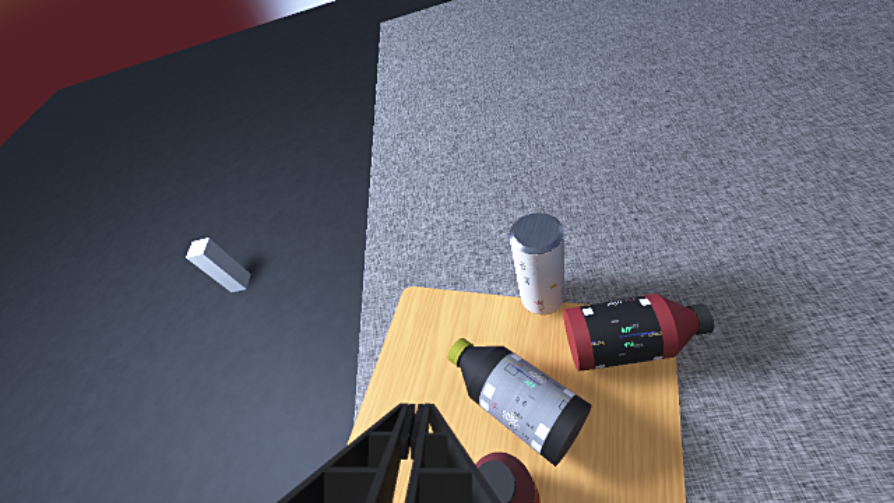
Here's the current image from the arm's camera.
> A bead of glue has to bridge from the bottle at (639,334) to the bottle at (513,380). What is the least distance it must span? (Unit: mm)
24 millimetres
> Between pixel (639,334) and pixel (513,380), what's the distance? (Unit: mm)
129 millimetres
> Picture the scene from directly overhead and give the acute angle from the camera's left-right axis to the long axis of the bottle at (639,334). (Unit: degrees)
4 degrees
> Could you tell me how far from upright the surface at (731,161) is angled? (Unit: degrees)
90 degrees
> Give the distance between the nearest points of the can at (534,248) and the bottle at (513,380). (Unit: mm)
64 millimetres
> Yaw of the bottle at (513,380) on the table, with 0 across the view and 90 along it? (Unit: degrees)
41 degrees
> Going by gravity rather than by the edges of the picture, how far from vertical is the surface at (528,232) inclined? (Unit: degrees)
90 degrees
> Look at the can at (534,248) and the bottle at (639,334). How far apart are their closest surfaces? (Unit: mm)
19 millimetres
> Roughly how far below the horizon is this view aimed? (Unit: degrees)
50 degrees
